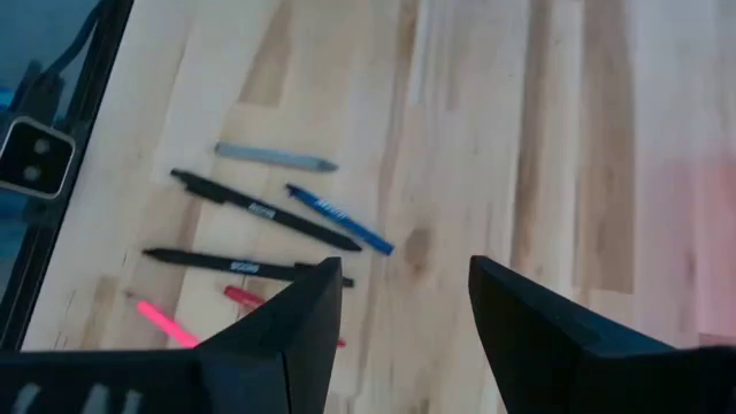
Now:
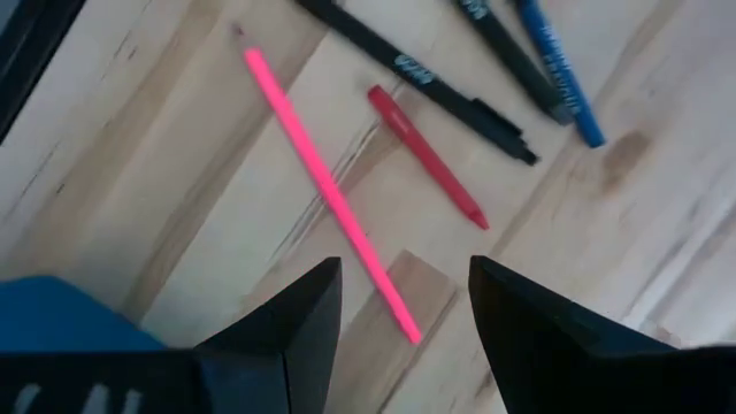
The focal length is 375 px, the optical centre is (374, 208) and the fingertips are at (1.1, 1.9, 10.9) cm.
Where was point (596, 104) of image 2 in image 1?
[379, 226]
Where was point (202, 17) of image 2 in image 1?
[105, 297]
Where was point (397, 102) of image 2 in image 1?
[246, 290]
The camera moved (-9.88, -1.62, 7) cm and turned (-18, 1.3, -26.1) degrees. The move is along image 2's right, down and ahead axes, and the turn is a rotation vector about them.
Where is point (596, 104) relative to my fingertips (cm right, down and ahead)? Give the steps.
In image 1: (379, 226)
Lens distortion: small
With the camera's turn undone = (379, 226) rotated by (18, -1.3, 26.1) degrees = (389, 108)
Shift in x = 389 − 596 = -207 px
Pixels from centre = 389 − 374 = 15 px
Depth = (focal length × move right − pixels from centre × move ahead) ÷ shift = (375 × (-9.88) − 15 × 7) ÷ (-207) = (-3705 − 105) ÷ (-207) = -3810 ÷ (-207) = 18.4 cm
Right of the camera ≈ 11.0 cm
Down from the camera ≈ -5.2 cm
Offset = (right, down, depth) − fingertips = (11.0, -5.2, 18.4) − (1.1, 1.9, 10.9) = (9.9, -7.1, 7.5) cm
Would closing now pinch that exact spot? no
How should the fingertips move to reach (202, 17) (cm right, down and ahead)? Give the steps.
In image 1: (105, 297)
Lens distortion: small
With the camera's turn undone = (105, 297) rotated by (18, -1.3, 26.1) degrees = (99, 47)
Shift in x = 99 − 202 = -103 px
Pixels from centre = 99 − 374 = -275 px
Depth = (focal length × move right − pixels from centre × move ahead) ÷ shift = (375 × (-9.88) − (-275) × 7) ÷ (-103) = (-3705 − (-1925)) ÷ (-103) = -1780 ÷ (-103) = 17.3 cm
Right of the camera ≈ -8.1 cm
Down from the camera ≈ -8.9 cm
Offset = (right, down, depth) − fingertips = (-8.1, -8.9, 17.3) − (1.1, 1.9, 10.9) = (-9.2, -10.8, 6.4) cm
Would closing now pinch that exact spot? no
